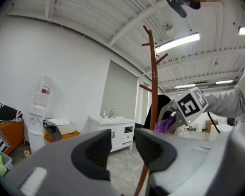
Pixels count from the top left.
Q1. Figure out whether the purple cloth at (164, 126) or the spot at pixel (101, 85) is nearer the camera. Answer in a sentence.
A1. Of the spot at pixel (101, 85) and the purple cloth at (164, 126), the one in front from the camera's view is the purple cloth at (164, 126).

Q2. Report the point-to-point distance between the pole at (152, 90) and the purple cloth at (164, 126). Answer in a sentence.
A2. The pole at (152, 90) and the purple cloth at (164, 126) sit about 0.6 feet from each other.

Q3. Given the spot at pixel (175, 54) and the pole at (152, 90), return the one farther from the camera. Answer in a sentence.
A3. Comparing the pole at (152, 90) and the spot at pixel (175, 54), the more distant object is the spot at pixel (175, 54).

Q4. The spot at pixel (95, 94) closer than the spot at pixel (153, 113)?
A4. no

Q5. what is distance of the spot at pixel (116, 53) to the camera
Answer in a sentence.
A5. From the lens, the spot at pixel (116, 53) is about 6.5 feet away.

